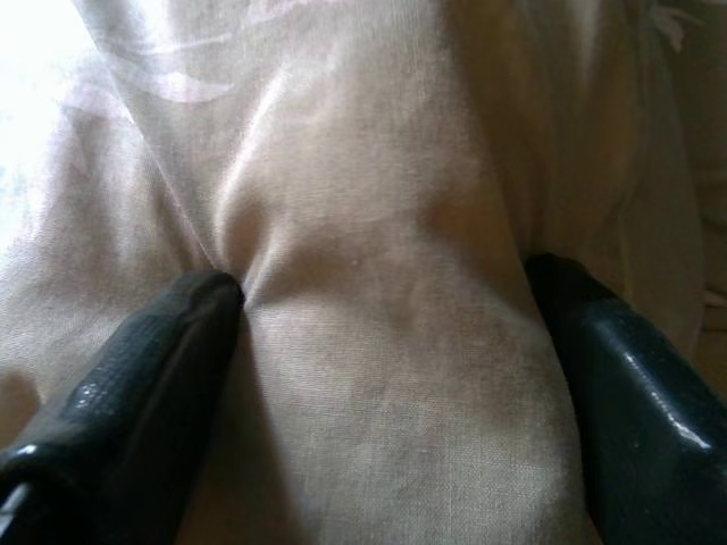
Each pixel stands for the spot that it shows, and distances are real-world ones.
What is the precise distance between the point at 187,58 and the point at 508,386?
86 millimetres

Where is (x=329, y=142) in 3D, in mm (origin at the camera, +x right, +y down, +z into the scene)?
(-5, -21, 76)

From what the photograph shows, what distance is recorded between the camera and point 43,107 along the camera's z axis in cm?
10.4

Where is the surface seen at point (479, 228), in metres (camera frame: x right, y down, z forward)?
(0.020, -0.007, 0.074)

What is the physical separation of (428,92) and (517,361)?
45 mm

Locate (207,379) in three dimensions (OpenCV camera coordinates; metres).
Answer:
(-0.027, 0.019, 0.080)

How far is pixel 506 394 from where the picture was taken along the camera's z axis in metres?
0.072

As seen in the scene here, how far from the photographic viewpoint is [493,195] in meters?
0.074

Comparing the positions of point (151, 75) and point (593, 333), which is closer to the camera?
point (593, 333)

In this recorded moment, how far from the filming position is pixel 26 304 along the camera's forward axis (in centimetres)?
9.1

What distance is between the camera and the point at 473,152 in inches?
2.80

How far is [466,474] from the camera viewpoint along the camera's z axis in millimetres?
70

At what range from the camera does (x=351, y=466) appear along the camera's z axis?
0.074 meters

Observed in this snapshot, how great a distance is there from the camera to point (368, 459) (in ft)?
0.243

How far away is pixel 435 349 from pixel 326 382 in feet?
0.065

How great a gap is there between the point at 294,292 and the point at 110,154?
5.4 centimetres

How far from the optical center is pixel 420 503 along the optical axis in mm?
70

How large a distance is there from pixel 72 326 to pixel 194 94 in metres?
0.052

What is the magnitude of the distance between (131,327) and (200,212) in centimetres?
2.9
